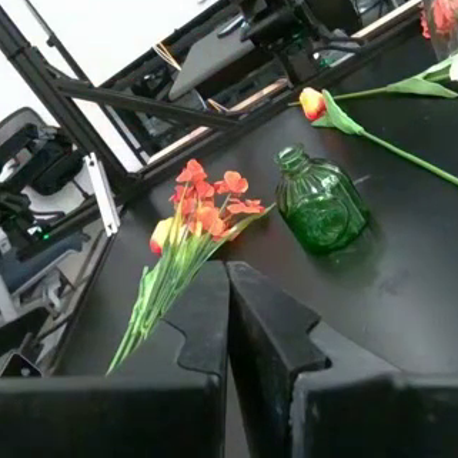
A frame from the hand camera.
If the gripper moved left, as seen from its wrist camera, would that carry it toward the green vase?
no
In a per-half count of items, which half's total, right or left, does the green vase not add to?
left
